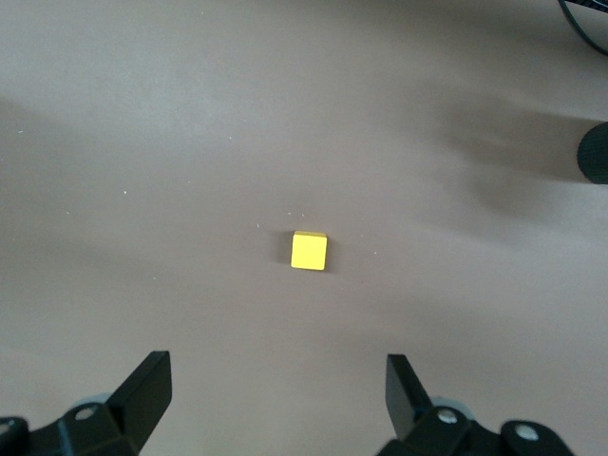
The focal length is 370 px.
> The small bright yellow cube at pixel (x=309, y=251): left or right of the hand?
right
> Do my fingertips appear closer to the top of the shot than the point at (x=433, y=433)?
yes
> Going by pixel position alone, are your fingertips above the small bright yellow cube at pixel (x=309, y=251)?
no
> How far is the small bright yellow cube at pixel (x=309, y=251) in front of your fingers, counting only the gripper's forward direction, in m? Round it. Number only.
0.38
